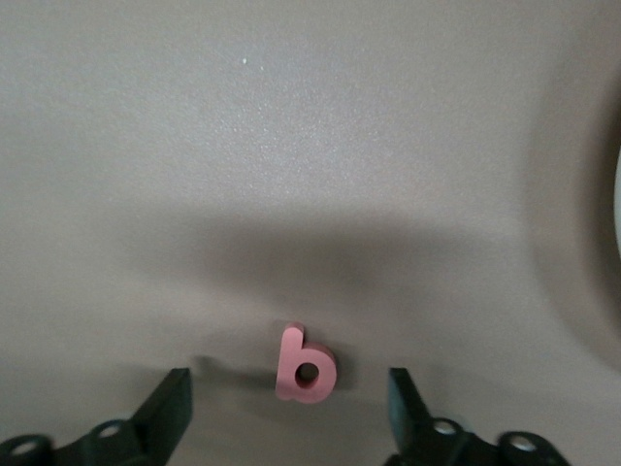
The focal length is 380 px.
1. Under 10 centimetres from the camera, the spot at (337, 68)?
no
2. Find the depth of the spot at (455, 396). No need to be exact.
I'd say 17 centimetres.
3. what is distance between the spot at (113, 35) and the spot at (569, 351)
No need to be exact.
Around 24 centimetres, point to point.
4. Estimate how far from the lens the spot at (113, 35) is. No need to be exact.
15 centimetres.
